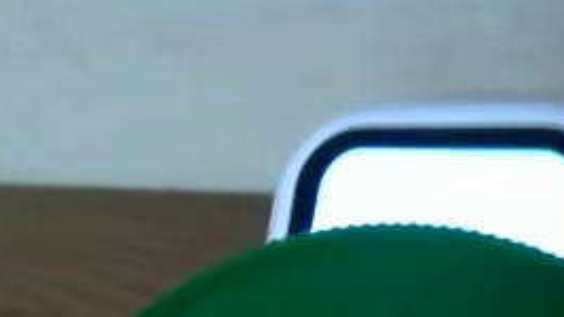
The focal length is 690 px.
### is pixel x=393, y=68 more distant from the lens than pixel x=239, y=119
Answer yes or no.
no

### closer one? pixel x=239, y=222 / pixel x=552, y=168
pixel x=552, y=168

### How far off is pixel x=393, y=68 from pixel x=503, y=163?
83 millimeters

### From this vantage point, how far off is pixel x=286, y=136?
269 millimeters

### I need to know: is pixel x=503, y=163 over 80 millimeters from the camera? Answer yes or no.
yes

